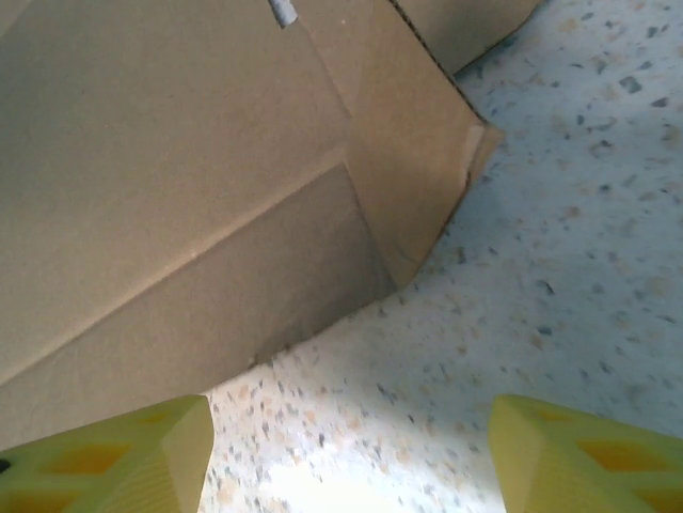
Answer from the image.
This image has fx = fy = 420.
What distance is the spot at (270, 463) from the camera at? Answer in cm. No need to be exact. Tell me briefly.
The z-distance from the camera to the spot at (270, 463) is 13 cm.
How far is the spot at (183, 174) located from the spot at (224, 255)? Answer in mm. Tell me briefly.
From the spot at (183, 174) to the spot at (224, 255) it is 37 mm.
